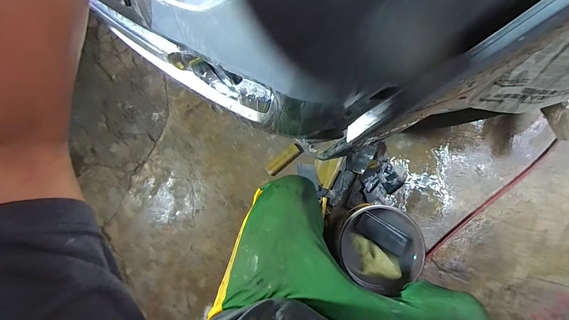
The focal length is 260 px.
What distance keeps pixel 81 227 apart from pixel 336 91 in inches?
10.34

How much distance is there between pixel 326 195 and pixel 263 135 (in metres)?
0.332

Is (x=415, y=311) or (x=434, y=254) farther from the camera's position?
(x=434, y=254)

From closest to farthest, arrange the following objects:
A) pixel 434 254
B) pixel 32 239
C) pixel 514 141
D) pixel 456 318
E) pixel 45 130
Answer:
pixel 32 239
pixel 45 130
pixel 456 318
pixel 434 254
pixel 514 141

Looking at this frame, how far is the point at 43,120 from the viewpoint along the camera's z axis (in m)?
0.166

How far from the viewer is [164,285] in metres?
0.910

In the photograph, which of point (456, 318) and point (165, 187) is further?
point (165, 187)

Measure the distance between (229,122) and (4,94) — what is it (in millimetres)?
894

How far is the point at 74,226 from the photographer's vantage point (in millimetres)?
173

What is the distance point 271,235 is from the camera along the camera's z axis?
598 millimetres

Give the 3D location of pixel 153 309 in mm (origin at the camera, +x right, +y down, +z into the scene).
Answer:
(-446, 506, 883)

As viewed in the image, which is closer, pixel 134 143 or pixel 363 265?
pixel 363 265

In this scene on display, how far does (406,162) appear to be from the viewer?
985mm

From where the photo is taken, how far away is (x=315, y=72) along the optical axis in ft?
0.855

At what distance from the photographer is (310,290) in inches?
22.09

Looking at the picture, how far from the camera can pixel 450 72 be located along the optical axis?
247 millimetres

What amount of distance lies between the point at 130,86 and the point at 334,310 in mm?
1123

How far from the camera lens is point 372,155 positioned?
956 millimetres

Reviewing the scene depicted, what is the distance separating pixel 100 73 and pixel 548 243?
6.054ft

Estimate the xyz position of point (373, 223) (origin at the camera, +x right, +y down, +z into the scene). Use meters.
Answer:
(0.252, 0.179, 0.737)

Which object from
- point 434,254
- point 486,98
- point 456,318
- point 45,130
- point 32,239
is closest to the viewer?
point 32,239

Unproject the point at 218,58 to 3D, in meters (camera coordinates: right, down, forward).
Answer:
(-0.077, -0.119, 0.305)

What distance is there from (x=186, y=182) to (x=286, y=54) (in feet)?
2.827
